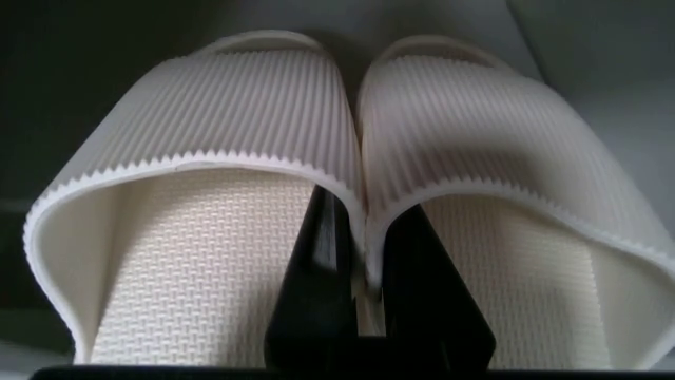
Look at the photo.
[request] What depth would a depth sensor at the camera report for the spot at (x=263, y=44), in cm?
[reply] 24.5
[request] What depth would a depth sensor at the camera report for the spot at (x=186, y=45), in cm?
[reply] 26.3
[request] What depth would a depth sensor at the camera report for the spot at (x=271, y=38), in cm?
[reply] 24.7
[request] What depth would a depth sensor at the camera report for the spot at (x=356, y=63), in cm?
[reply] 27.0
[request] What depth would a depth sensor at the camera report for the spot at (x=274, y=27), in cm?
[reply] 25.8
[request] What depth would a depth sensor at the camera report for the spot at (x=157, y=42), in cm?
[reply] 26.0
